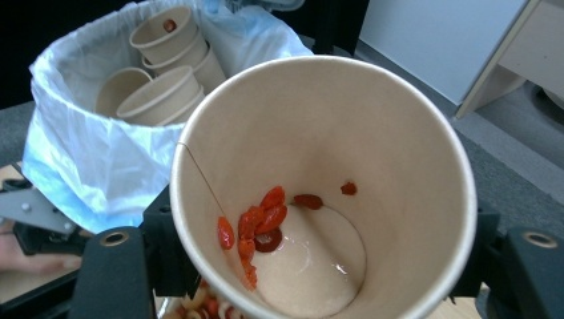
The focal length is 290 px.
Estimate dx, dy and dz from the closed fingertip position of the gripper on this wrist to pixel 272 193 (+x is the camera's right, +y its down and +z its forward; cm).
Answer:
(-1.4, 1.1, 3.4)

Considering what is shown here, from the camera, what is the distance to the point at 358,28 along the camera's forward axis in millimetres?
1506

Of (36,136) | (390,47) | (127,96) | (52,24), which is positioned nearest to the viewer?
(36,136)

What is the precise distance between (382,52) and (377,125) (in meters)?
1.817

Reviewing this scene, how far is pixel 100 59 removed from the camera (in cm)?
29.6

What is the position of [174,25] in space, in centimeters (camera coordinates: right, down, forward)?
(-12.2, -15.4, 33.1)

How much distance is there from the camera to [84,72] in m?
0.284

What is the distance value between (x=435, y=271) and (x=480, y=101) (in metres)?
1.777

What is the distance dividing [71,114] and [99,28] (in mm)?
130

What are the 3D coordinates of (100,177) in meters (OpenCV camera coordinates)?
(-0.137, 0.014, 0.217)

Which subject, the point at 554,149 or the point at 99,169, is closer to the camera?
the point at 99,169

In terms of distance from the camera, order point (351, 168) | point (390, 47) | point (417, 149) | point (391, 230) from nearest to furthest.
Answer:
point (417, 149) < point (391, 230) < point (351, 168) < point (390, 47)

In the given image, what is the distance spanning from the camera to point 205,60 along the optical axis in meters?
0.311

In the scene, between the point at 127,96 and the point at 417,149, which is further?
the point at 127,96

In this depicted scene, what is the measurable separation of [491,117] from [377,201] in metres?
1.756

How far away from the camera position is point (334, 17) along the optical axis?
58.78 inches

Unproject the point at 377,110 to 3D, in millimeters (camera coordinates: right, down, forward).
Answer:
(31, -16, 93)

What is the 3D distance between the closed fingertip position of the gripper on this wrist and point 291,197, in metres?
0.052

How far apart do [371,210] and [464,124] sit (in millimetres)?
1619

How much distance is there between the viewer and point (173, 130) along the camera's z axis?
0.649ft

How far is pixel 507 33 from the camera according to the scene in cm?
116.1

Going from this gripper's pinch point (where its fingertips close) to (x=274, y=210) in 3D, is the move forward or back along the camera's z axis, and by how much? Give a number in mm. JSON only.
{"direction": "forward", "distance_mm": 36}

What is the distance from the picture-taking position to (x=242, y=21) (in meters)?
0.306

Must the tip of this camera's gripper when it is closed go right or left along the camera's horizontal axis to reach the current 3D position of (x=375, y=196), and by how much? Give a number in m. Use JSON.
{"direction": "right", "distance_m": 0.030}

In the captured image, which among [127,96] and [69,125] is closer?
[69,125]

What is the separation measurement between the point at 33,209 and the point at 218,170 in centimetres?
25.3

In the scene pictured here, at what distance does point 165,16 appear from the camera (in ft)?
1.067
